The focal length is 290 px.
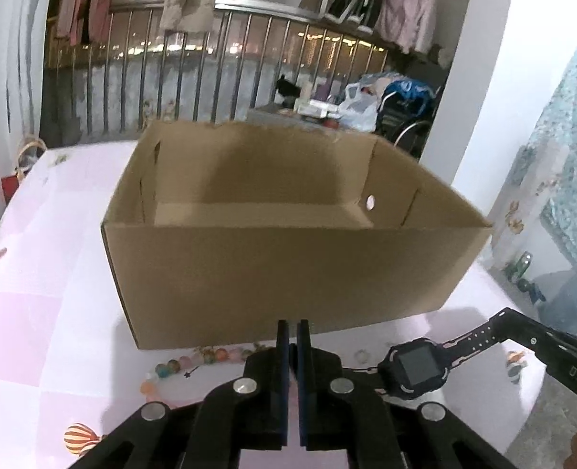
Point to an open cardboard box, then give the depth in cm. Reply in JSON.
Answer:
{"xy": [291, 259], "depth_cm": 17.0}

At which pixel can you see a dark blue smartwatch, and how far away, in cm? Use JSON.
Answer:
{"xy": [418, 367], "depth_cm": 18.2}

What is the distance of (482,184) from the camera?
1329 mm

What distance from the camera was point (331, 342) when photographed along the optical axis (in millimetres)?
233

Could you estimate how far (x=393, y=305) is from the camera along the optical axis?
9.67 inches

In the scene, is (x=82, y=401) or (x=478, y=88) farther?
(x=478, y=88)

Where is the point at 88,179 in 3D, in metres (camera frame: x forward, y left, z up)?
(0.381, 0.316, 0.093)

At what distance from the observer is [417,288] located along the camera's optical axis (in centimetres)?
23.9

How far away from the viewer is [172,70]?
1867 millimetres

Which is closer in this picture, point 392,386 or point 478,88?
point 392,386

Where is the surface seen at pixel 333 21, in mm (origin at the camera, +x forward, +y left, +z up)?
(1763, -324, 1611)

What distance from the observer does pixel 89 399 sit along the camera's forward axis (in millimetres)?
145

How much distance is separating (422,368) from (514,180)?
171.5 cm

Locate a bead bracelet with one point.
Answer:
[191,362]

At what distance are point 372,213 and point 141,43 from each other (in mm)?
2225

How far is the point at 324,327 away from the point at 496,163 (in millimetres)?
1577

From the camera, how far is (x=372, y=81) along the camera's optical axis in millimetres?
1677

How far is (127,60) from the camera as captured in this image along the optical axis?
1.683m

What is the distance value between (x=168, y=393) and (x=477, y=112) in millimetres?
1488

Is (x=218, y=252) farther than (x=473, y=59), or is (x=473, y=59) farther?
(x=473, y=59)
